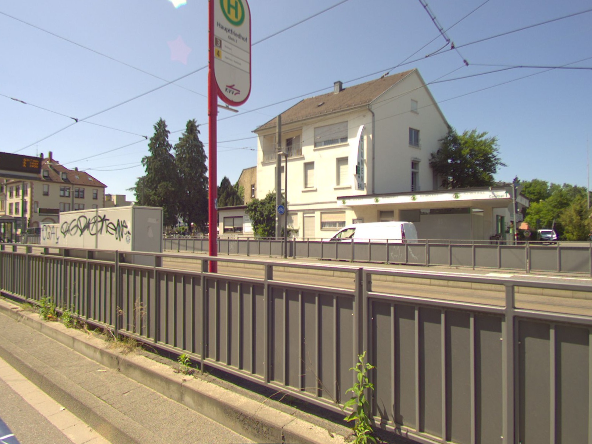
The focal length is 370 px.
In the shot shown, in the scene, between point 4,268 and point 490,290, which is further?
point 490,290

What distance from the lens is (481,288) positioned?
9.53 metres

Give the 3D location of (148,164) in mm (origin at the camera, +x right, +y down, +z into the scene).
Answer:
(-19295, -7309, 46817)

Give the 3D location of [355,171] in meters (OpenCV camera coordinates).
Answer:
(3.97, -3.36, 25.33)

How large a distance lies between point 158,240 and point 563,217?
2846 inches

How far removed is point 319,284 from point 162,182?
40.8 meters

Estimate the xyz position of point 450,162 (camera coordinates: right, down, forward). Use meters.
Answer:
(13.40, -5.06, 33.18)

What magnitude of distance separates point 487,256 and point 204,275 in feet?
30.4

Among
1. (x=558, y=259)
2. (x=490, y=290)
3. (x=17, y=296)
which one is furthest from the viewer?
(x=558, y=259)

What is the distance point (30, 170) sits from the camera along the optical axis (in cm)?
987

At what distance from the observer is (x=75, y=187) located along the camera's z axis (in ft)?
245

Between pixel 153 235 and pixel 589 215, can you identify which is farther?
pixel 589 215

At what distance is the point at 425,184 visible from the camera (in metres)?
30.8

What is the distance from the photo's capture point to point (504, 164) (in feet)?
99.9

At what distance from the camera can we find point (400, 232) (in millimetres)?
15419

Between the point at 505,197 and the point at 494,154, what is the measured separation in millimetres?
11191

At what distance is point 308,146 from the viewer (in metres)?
29.5

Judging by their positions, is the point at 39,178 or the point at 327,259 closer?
the point at 39,178

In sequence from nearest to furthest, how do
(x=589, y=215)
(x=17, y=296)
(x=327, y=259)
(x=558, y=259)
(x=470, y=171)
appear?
1. (x=17, y=296)
2. (x=558, y=259)
3. (x=327, y=259)
4. (x=470, y=171)
5. (x=589, y=215)

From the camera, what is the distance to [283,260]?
16099mm

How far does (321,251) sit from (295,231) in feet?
47.2

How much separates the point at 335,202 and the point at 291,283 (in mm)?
17631

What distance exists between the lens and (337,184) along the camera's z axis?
27994mm
